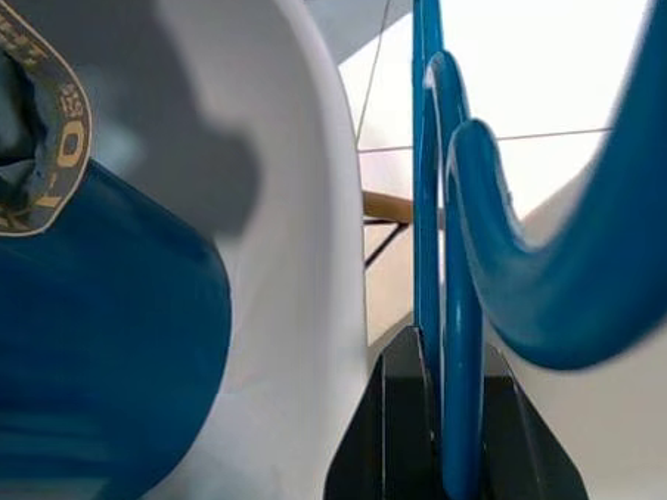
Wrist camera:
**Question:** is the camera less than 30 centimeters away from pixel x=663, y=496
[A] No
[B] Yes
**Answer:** A

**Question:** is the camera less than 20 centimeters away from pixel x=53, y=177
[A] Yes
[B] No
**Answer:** B

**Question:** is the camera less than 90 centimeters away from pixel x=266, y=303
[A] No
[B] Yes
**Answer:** B

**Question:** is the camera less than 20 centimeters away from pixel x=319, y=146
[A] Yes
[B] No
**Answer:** B

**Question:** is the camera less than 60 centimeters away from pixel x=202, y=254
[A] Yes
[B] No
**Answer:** A

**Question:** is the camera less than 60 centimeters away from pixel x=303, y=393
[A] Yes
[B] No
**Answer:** A

